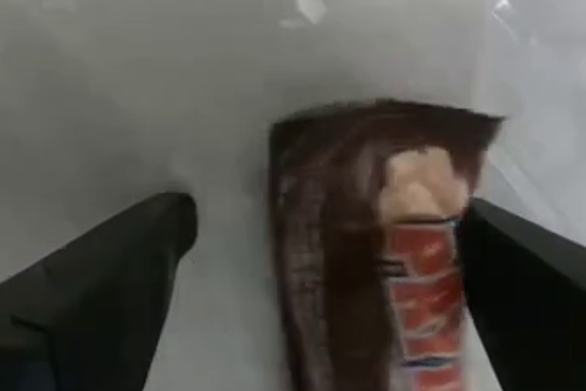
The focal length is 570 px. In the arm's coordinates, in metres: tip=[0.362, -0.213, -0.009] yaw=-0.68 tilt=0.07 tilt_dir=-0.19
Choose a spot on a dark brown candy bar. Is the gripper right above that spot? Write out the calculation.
Dark brown candy bar: at (378, 291)
Where the gripper would land: (319, 214)
Offset right in the image ≈ 0.008 m
Offset up in the image ≈ -0.005 m
Image right, in the arm's axes = (cos(yaw), sin(yaw)) = (cos(-0.68), sin(-0.68)) = (0.778, -0.629)
Image up, in the arm's axes = (-sin(yaw), cos(yaw)) = (0.629, 0.778)
Move = offset right * image right + offset up * image up = 0.008 * (0.778, -0.629) + (-0.005) * (0.629, 0.778) = (0.003, -0.009) m
New position = tip + move = (0.362, -0.213) + (0.003, -0.009) = (0.365, -0.222) m
Distance to move = sqrt(0.003^2 + (-0.009)^2) = 0.009 m
Lined up (within 0.02 m)? 0.009 < 0.02, so yes
